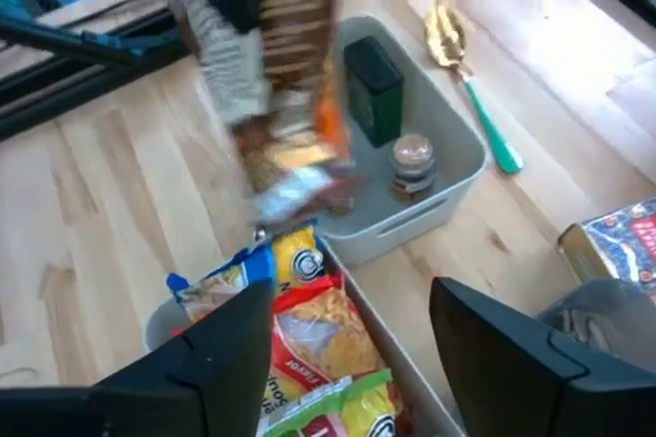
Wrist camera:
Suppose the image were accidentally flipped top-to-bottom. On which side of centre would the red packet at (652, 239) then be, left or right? Right.
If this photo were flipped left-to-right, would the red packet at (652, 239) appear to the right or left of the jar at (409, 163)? Left.
